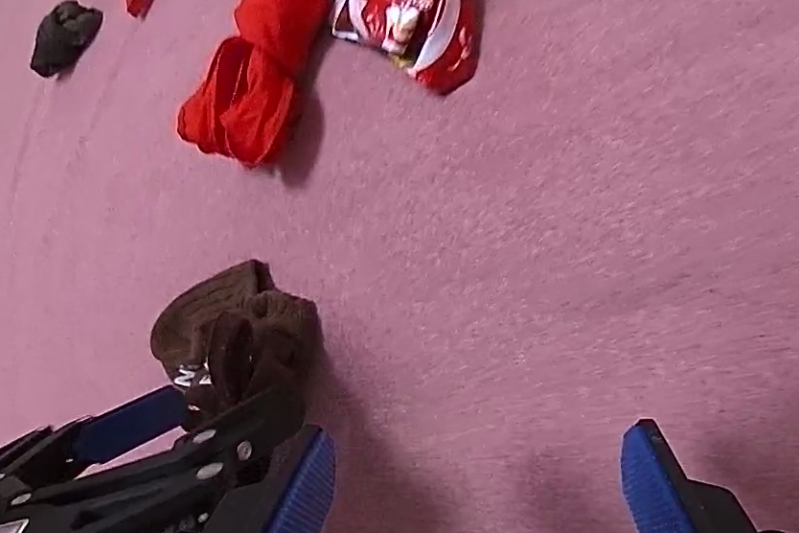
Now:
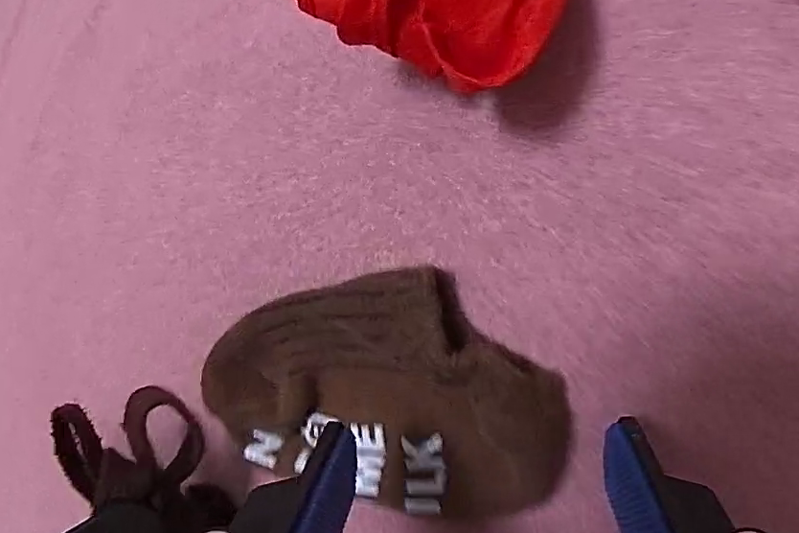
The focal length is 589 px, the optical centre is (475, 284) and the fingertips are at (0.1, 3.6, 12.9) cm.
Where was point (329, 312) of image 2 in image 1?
[210, 289]
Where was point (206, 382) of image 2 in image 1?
[152, 341]
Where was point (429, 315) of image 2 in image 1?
[250, 280]
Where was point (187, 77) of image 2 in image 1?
[142, 182]
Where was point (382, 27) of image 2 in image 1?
[216, 144]
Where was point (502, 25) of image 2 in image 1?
[256, 135]
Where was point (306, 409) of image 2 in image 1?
[205, 351]
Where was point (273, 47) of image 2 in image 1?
[185, 159]
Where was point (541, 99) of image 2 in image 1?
[300, 166]
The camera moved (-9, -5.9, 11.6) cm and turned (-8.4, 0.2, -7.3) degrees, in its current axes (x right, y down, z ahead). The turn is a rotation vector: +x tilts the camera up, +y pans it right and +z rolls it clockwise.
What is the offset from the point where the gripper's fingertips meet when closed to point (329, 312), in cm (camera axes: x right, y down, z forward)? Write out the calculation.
Match in image 1: (210, 289)
Lens distortion: large, but it mostly cancels out here
Without the rotation = (210, 289) rotated by (8.4, -0.2, 7.3) degrees = (211, 168)
Disparity in y = 168 - 312 = -144 px
Pixels from centre = 168 - 284 = -116 px
Depth = (focal length * move down - pixels from centre * move ahead) / disparity = (589 * (-5.9) - (-116) * 11.6) / (-144) = (-3475.1 - (-1345.6)) / (-144) = -2129.5 / (-144) = 14.8 cm
Right of the camera = (x - centre x) * depth / focal length = (329 - 475) * 14.8 / 589 = -3.7 cm
Down from the camera = (y - centre y) * depth / focal length = (312 - 284) * 14.8 / 589 = 0.7 cm
From the fingertips = (right, down, depth) - fingertips = (-3.7, 0.7, 14.8) - (0.1, 3.6, 12.9) = (-3.8, -2.9, 1.9) cm
Is that point where the fingertips would close? no
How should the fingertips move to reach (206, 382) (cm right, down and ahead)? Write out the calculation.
Match in image 1: (152, 341)
Lens distortion: large, but it mostly cancels out here
Without the rotation = (152, 341) rotated by (8.4, -0.2, 7.3) degrees = (150, 213)
Disparity in y = 213 - 382 = -169 px
Pixels from centre = 213 - 284 = -71 px
Depth = (focal length * move down - pixels from centre * move ahead) / disparity = (589 * (-5.9) - (-71) * 11.6) / (-169) = (-3475.1 - (-823.6)) / (-169) = -2651.5 / (-169) = 15.7 cm
Right of the camera ~ -7.8 cm
Down from the camera ~ 2.8 cm
From the fingertips = (right, down, depth) - fingertips = (-7.8, 2.8, 15.7) - (0.1, 3.6, 12.9) = (-7.9, -0.8, 2.8) cm
Is that point where the fingertips would close? no
